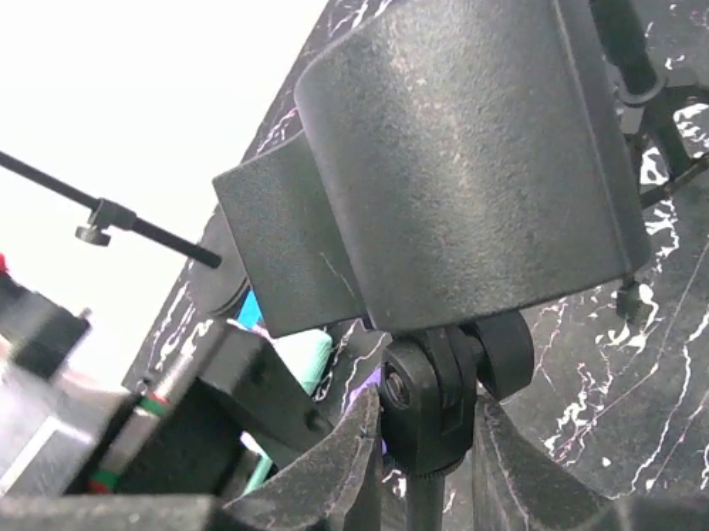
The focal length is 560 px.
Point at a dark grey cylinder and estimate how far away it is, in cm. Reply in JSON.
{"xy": [461, 119], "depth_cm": 8.9}
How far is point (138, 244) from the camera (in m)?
0.69
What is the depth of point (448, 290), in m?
0.10
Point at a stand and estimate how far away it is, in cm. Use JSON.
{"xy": [654, 91], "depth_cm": 26.3}
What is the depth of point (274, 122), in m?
0.66
